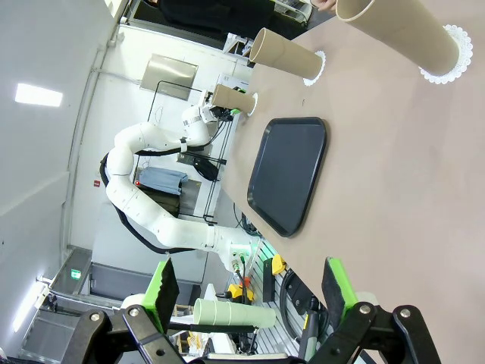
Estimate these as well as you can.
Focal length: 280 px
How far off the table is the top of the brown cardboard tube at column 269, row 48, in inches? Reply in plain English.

The top of the brown cardboard tube at column 269, row 48 is 6.1 inches above the table.

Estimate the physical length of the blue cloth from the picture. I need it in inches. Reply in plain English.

At its longest, the blue cloth measures roughly 24.8 inches.

